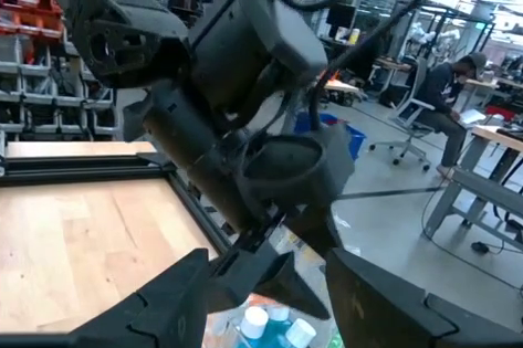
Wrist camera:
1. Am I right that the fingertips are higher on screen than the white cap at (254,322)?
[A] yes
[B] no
A
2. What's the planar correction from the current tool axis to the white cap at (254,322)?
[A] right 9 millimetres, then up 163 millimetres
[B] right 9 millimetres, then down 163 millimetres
B
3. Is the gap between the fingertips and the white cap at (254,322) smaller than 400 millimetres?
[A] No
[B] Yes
B
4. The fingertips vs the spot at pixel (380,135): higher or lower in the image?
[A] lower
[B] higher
A
